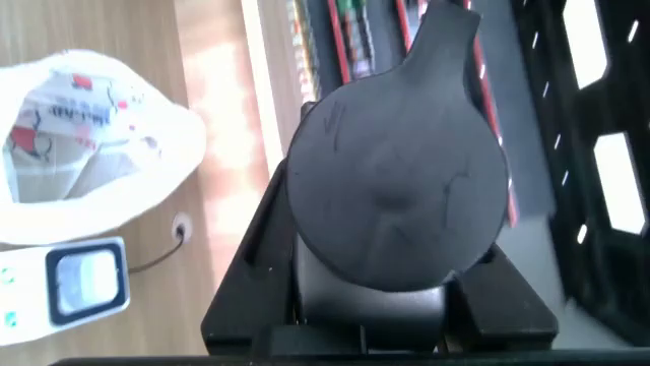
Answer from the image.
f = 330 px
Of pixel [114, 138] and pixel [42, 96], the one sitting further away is pixel [114, 138].
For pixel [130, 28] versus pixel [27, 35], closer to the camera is pixel [27, 35].
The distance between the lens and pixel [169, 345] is 592 millimeters.
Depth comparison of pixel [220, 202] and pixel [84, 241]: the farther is pixel [220, 202].
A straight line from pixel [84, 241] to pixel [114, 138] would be 198 millimeters long.
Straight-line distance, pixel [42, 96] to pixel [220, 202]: 362 millimeters.
